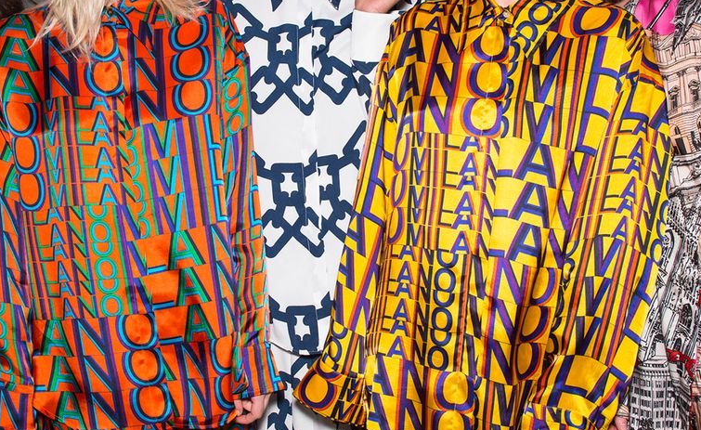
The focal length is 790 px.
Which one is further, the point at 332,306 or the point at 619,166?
the point at 332,306

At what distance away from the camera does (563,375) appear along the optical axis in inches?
55.5

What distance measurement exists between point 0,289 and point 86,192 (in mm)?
232

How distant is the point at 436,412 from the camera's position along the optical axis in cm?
147

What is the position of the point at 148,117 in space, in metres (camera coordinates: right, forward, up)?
(-0.37, 1.45, 0.18)

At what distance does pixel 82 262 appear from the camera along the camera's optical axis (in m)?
1.43

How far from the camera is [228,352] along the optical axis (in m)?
1.49

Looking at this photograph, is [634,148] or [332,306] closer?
[634,148]

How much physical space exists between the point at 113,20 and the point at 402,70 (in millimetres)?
565

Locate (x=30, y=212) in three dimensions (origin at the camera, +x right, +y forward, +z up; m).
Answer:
(-0.58, 1.42, 0.00)

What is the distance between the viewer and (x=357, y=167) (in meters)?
1.71

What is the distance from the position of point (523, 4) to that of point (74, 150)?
2.85 feet

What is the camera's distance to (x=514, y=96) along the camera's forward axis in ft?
4.69

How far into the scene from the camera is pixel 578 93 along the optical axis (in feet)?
4.60

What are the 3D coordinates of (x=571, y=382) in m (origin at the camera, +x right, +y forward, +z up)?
(0.38, 1.40, -0.29)

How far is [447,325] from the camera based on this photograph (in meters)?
1.47

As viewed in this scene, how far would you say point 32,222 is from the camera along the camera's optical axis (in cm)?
142

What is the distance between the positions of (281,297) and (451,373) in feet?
1.38

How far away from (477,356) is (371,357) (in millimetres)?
199

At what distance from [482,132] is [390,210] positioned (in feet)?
0.76
